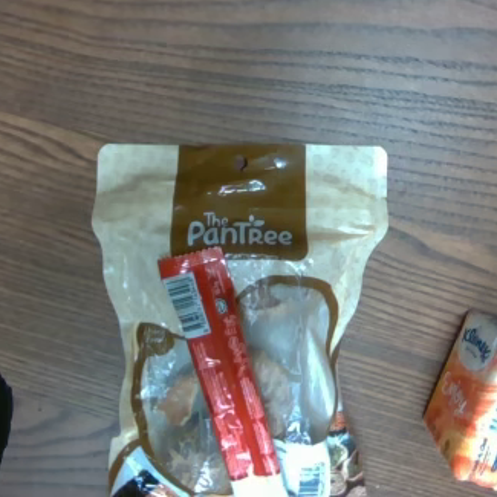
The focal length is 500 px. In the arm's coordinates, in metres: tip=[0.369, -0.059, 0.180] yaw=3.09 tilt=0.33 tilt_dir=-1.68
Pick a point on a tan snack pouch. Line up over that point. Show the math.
Tan snack pouch: at (239, 253)
Spot straight below the gripper: (258, 248)
Error right in the picture ≈ -0.010 m
Error up in the picture ≈ -0.003 m
Picture right, in the arm's axes = (cos(yaw), sin(yaw)) = (cos(3.09), sin(3.09)) = (-0.999, 0.052)
Picture up, in the arm's axes = (-sin(yaw), cos(yaw)) = (-0.052, -0.999)
Move = error right · picture right + error up · picture up = -0.010 · (-0.999, 0.052) + (-0.003) · (-0.052, -0.999) = (0.010, 0.002) m
Target = tip + move = (0.369, -0.059) + (0.010, 0.002) = (0.379, -0.057) m
Length of the move = √(0.010² + 0.002²) = 0.010 m
Already lined up (within 0.02 m)? 0.010 < 0.02, so yes
